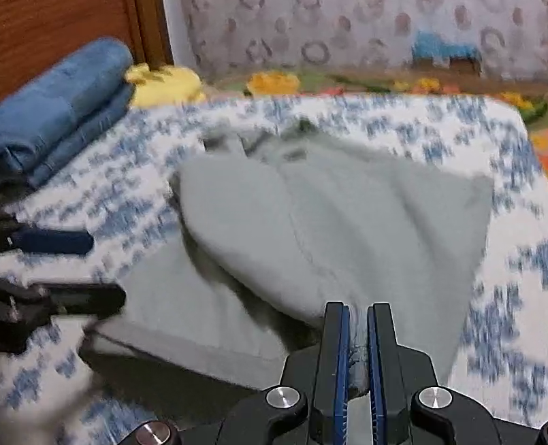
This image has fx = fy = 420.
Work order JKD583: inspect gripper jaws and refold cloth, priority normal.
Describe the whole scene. A crumpled, partly folded grey cloth lies on a surface covered with a blue and white floral pattern. Black gripper jaws reach in from the bottom edge, and another dark mechanical part is visible at the left. Blue fabric and a yellow item sit towards the back, in front of a patterned backdrop.
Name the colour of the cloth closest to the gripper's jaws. The cloth is grey.
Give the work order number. JKD583
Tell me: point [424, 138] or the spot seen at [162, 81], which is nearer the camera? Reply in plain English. Of point [424, 138] and the spot seen at [162, 81], the lower depth value goes to point [424, 138].
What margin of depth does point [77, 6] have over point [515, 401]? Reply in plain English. Point [77, 6] is more remote from the camera than point [515, 401] by 87.4 cm.
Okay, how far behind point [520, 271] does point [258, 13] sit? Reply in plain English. Subtracting the depth of point [520, 271] from that of point [258, 13] gives 184.5 cm.
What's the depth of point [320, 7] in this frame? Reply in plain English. The depth of point [320, 7] is 195.8 cm.
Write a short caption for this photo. A black gripper reaches towards a rumpled grey cloth on a floral-patterned surface.
